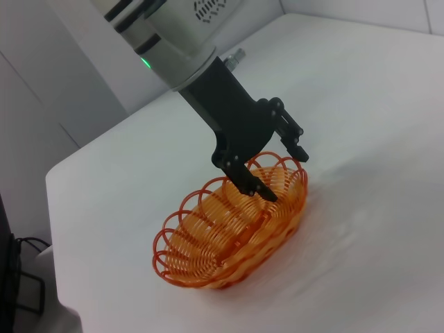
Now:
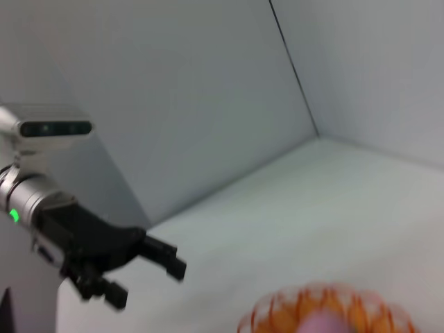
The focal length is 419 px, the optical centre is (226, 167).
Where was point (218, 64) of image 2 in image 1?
out of view
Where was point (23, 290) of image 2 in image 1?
[13, 190]
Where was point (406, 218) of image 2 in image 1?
[356, 70]
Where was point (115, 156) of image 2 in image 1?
[82, 44]
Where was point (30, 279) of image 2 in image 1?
[18, 180]
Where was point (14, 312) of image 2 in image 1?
[8, 212]
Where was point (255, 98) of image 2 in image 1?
out of view
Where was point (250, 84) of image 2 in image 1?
out of view
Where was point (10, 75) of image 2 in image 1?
out of view
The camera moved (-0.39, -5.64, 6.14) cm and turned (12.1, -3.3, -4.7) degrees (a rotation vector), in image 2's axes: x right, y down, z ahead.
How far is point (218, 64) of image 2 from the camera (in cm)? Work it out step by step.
Same point in image 1: out of view, so can't triangulate
Estimated depth ≈ 78.9 cm
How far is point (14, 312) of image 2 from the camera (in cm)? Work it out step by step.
Same point in image 1: (8, 212)
Lens distortion: small
Without the rotation = (8, 212) rotated by (-12.1, 3.3, 4.7) degrees = (23, 285)
Parallax in y = 285 − 312 = -27 px
Pixels from centre = 285 − 167 = 118 px
Depth = (focal length × move down − pixels from centre × move ahead) / parallax = (419 × (-5.64) − 118 × 6.14) / (-27) = (-2363.16 − 724.52) / (-27) = -3087.68 / (-27) = 114.4 cm
